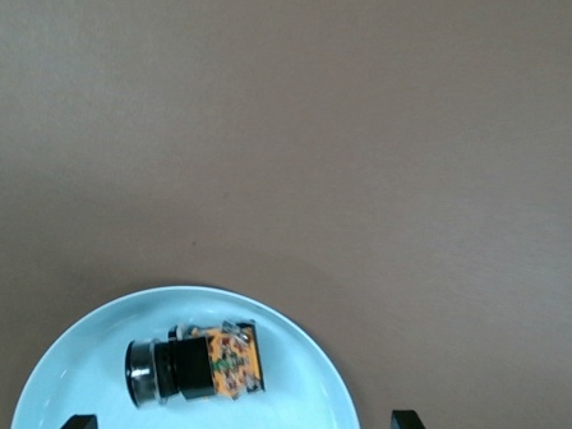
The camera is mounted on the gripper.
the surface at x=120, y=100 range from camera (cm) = 27
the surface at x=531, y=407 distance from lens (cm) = 27
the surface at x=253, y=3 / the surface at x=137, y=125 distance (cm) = 9
